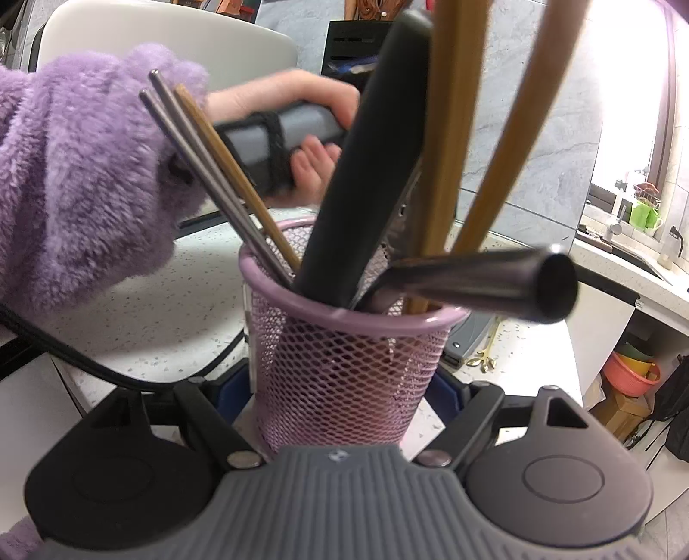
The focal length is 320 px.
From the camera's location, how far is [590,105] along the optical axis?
8.11 inches

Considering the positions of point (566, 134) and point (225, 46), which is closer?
point (566, 134)

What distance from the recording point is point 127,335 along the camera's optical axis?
17.4 centimetres

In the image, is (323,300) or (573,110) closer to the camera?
(323,300)

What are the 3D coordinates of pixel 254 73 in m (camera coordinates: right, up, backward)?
(-0.124, 0.305, -0.384)

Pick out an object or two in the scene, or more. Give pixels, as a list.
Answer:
- black cable (107, 370)
- cup stand metal chopsticks (206, 172)
- fluffy purple sleeve (77, 172)
- pink mesh utensil cup (344, 366)
- steel tube handle (495, 280)
- black handle (366, 172)

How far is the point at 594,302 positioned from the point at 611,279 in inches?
2.92

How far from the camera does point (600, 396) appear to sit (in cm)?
68.4

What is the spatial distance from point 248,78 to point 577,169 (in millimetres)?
426

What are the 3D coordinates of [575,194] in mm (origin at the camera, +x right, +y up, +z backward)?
(232, 90, -249)

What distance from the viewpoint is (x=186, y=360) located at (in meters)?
0.17

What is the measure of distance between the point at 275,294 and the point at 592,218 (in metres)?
1.38

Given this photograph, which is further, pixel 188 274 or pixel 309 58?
pixel 309 58

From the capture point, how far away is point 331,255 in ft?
0.24

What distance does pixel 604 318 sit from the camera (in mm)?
613

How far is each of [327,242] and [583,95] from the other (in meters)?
0.32

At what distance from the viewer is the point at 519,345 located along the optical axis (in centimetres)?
22.5

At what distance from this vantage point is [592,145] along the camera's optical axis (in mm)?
221
